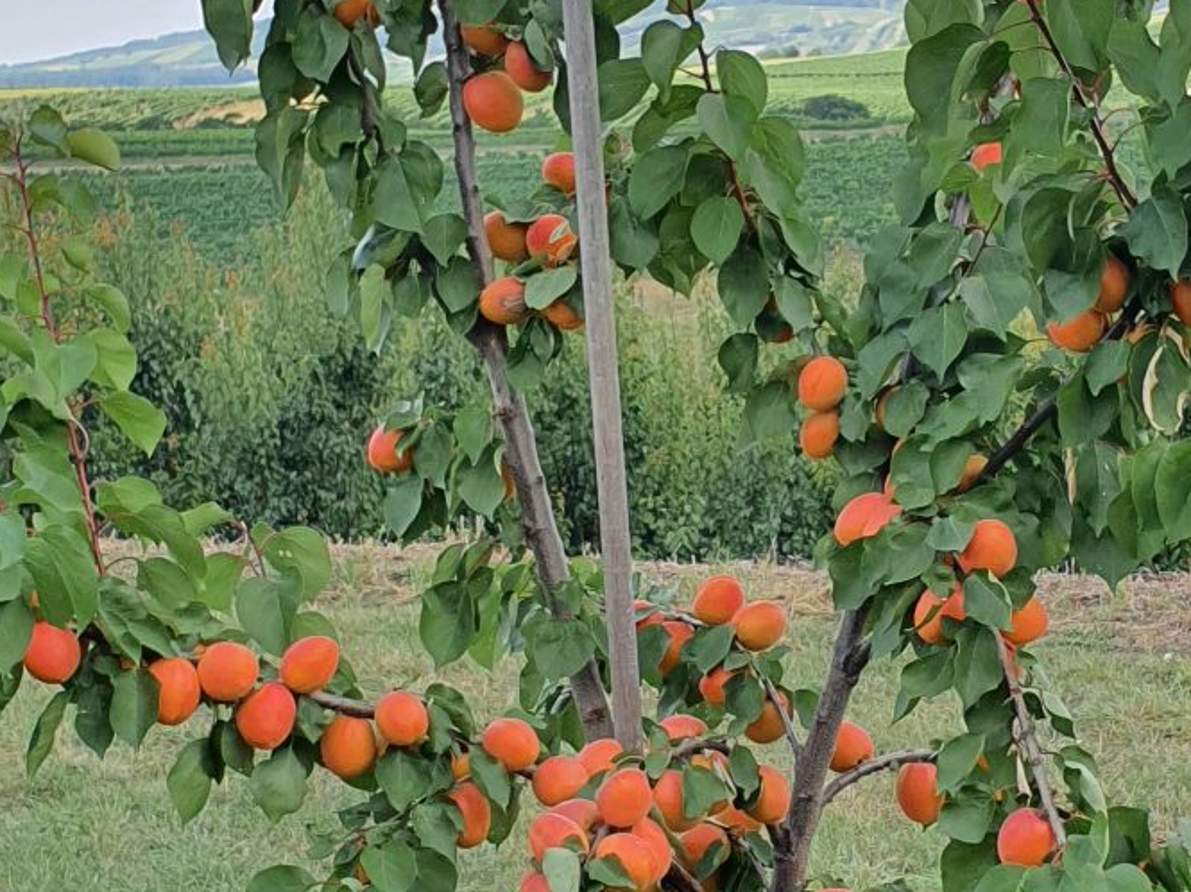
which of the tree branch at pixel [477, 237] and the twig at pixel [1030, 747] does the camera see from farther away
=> The tree branch.
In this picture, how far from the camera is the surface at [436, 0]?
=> 2.52 m.
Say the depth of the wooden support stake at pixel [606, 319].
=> 2.41 m.
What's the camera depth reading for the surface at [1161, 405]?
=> 2.22 m.
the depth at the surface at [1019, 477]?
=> 2.39 m.
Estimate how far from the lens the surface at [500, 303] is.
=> 2.52 m.
